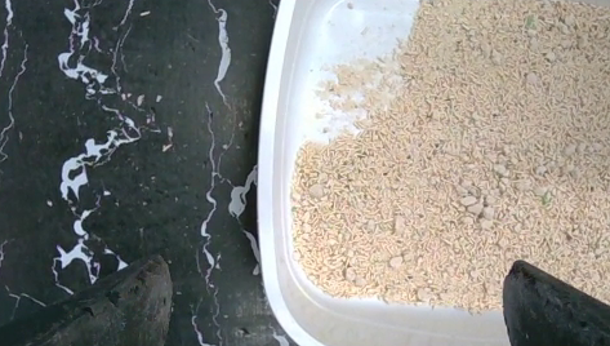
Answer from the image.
what is distance of the spot at pixel (x=352, y=296) to the camera
Measure in centimetres. 39.2 cm
How far off is the spot at pixel (x=588, y=48) from whoever took this picture in centimetres? 41.0 cm
Which has the larger depth value, the spot at pixel (x=307, y=342) or the spot at pixel (x=472, y=17)? the spot at pixel (x=472, y=17)
how far away is the spot at pixel (x=54, y=226) from the camera in this shot
Measure in centimetres. 36.9 cm
If I drew a straight line from the spot at pixel (x=472, y=17) to the spot at pixel (x=307, y=342), how long would it be in centimetres? 26.0 cm
Say which is more distant from the camera: the spot at pixel (x=85, y=340) or the spot at pixel (x=216, y=137). the spot at pixel (x=216, y=137)
